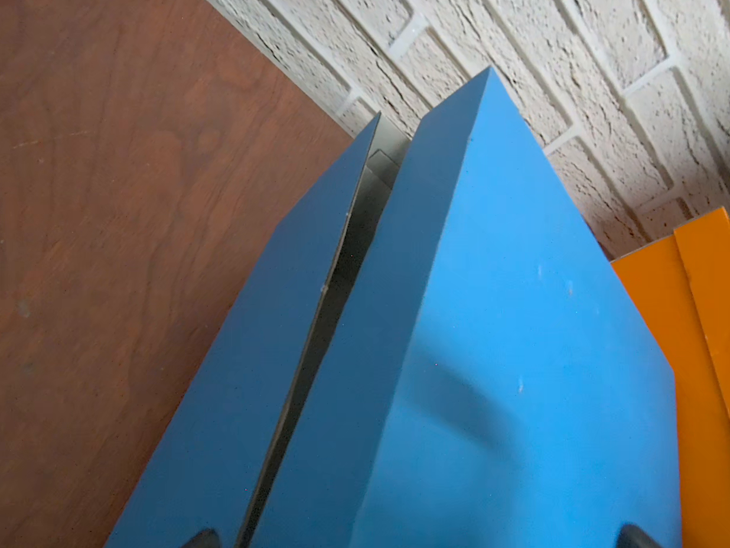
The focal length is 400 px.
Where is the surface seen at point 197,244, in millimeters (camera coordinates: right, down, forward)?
(-105, -16, 278)

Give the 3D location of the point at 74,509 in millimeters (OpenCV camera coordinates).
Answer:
(-129, 100, 191)

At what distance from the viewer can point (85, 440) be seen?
8.03 inches

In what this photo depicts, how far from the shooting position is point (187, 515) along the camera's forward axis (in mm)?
123

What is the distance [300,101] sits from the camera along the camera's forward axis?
0.391m

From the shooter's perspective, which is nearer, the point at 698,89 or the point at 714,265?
the point at 714,265

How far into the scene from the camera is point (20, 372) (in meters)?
0.203

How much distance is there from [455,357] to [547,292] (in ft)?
0.218

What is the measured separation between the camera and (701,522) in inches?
7.25

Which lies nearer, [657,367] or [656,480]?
[656,480]

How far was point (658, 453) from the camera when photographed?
0.594ft

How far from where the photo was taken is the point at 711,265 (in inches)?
10.35

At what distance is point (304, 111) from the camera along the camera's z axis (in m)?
0.388

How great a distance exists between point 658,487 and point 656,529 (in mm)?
20

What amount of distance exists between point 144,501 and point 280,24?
38.4 cm

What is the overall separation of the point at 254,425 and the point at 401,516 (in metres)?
0.062

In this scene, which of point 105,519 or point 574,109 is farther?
point 574,109

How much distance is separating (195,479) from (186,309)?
0.139 metres

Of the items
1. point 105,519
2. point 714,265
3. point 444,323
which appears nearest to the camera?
point 444,323

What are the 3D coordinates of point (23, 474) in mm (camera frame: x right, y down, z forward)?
(-145, 82, 188)

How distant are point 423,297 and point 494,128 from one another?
0.274ft

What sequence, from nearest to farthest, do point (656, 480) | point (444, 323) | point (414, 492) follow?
point (414, 492) → point (444, 323) → point (656, 480)

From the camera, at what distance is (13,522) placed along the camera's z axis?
179 millimetres
